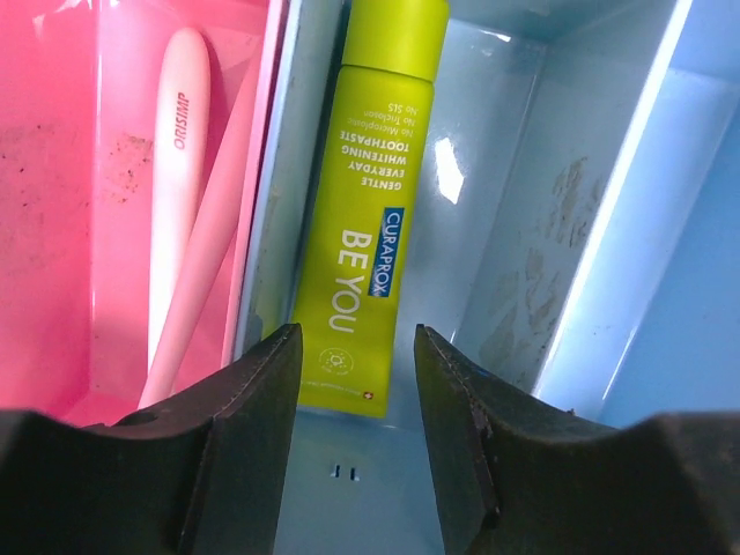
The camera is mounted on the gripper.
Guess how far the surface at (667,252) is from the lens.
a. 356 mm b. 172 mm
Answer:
b.
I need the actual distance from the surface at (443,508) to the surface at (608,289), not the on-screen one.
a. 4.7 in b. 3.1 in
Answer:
a.
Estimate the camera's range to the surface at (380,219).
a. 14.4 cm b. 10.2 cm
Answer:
a.
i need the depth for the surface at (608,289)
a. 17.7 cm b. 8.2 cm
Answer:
a.
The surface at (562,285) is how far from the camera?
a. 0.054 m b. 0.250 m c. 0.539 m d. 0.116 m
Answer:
d.
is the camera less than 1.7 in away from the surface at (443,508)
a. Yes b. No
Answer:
b.
